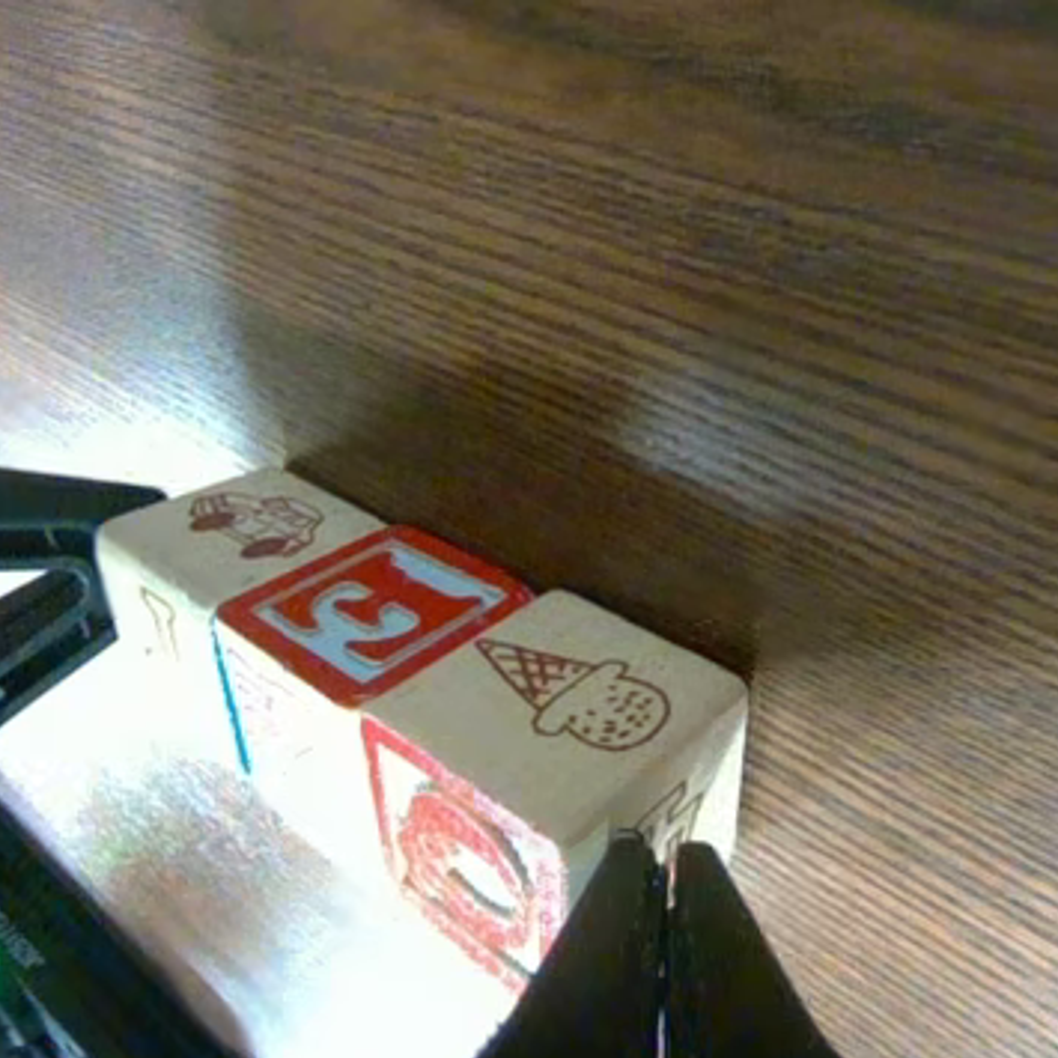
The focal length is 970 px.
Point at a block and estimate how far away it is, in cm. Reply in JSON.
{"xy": [549, 734], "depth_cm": 10.0}
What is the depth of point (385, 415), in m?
0.14
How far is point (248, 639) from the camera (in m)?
0.11
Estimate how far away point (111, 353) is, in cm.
17.9
